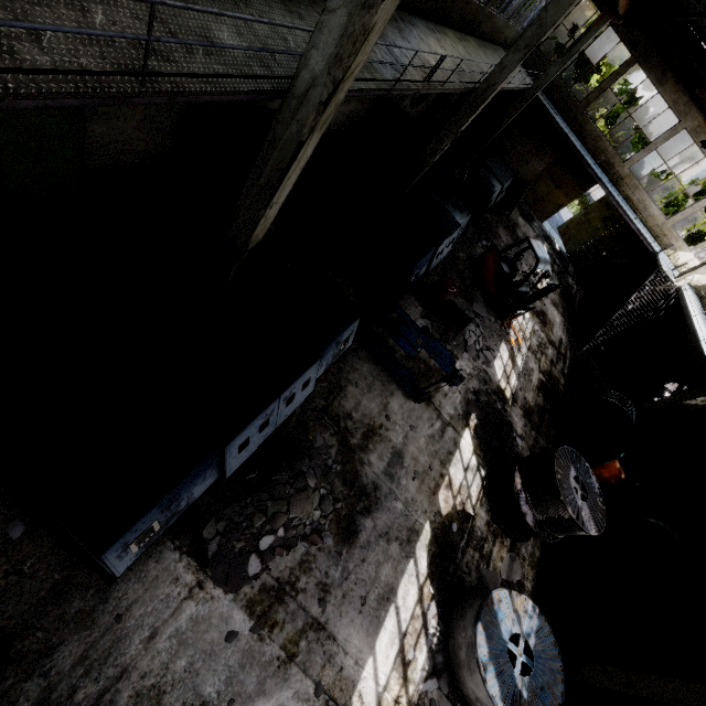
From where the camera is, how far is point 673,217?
1984cm

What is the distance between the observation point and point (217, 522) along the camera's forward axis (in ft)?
18.4

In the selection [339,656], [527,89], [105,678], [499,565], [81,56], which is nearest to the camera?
[81,56]

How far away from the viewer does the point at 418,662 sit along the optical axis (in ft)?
21.3

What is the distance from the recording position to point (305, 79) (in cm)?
419

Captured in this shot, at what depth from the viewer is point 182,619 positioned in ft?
16.0

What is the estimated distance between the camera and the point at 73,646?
421 cm

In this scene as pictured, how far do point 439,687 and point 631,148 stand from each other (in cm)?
4838

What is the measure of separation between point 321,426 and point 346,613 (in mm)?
3300

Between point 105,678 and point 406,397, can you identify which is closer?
point 105,678

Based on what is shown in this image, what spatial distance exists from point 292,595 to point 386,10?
26.0ft

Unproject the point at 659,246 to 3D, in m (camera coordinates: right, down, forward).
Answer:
(17.93, -6.23, 20.67)

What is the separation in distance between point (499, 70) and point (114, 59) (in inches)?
432

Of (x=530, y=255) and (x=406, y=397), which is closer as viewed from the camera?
(x=406, y=397)

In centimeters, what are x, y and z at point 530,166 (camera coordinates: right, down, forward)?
(1100, -1161, 2192)

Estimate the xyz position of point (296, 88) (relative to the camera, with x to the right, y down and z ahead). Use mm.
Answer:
(-692, -3216, 4297)

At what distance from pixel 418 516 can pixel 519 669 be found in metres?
2.99

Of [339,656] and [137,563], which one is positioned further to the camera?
[339,656]

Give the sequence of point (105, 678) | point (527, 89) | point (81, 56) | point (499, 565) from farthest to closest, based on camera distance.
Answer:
point (527, 89)
point (499, 565)
point (105, 678)
point (81, 56)

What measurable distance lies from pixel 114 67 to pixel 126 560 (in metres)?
4.80

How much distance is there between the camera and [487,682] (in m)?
6.04

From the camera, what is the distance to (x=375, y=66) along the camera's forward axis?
6527 millimetres

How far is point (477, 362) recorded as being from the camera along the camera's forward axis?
11.9m
